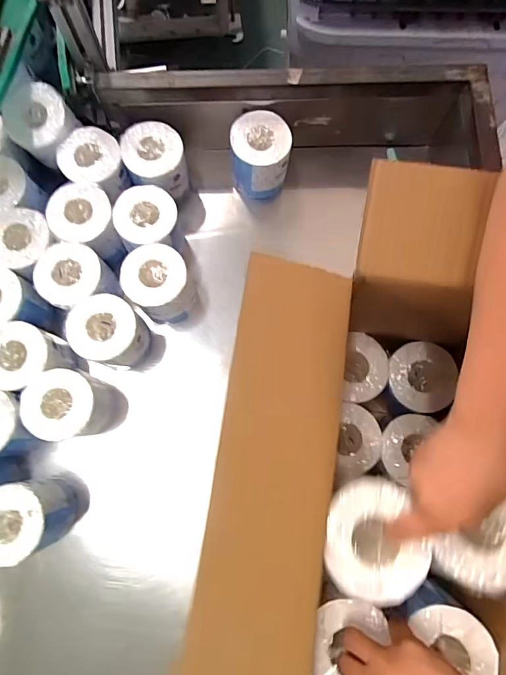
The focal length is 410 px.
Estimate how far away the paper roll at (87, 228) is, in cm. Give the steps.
Endpoints: (46, 206), (126, 251)
Physical size: about 15.0 cm
Size in the image = sqrt((126 - 46)^2 + (251 - 206)^2) = 92 px
Depth = focal length * physical size / size in the image = 410 * 15.0 / 92 = 66.8 cm
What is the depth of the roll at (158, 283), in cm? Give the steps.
Endpoints: (160, 243), (160, 323)
Physical size: about 12.8 cm
Size in the image = 323 - 243 = 80 px
Depth = focal length * physical size / size in the image = 410 * 12.8 / 80 = 65.6 cm
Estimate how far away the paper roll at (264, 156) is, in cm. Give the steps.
Endpoints: (260, 109), (260, 202)
Physical size: about 16.1 cm
Size in the image = 202 - 109 = 93 px
Depth = focal length * physical size / size in the image = 410 * 16.1 / 93 = 71.0 cm
